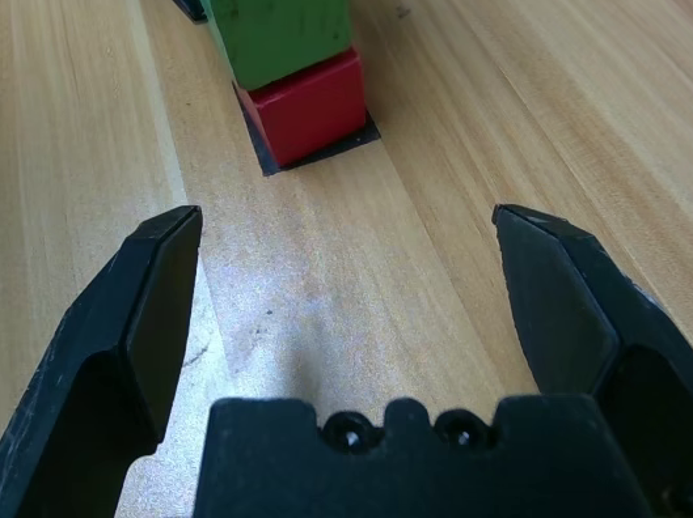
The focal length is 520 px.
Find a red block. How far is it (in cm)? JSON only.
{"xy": [311, 109], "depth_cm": 18.4}
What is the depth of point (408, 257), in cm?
17.9
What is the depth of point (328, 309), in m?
0.175
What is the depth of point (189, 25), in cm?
24.9
